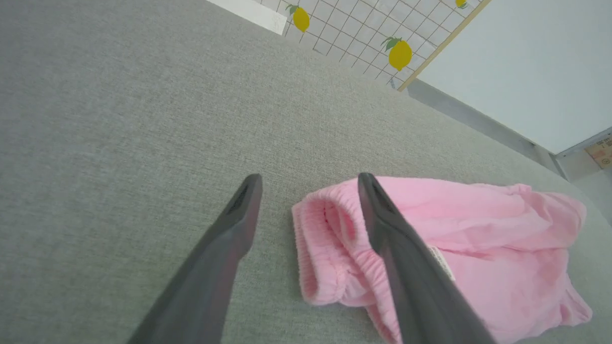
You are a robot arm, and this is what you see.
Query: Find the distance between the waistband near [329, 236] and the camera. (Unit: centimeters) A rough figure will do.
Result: Around 14 cm.
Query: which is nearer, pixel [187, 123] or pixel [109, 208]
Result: Pixel [109, 208].
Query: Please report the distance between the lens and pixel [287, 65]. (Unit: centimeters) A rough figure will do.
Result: Around 25 cm.
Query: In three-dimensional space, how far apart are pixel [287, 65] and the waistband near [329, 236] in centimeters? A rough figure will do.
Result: Around 18 cm.
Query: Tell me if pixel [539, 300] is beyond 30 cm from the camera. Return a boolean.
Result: False
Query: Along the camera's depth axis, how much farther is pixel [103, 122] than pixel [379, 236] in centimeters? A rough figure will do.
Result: Around 6 cm.
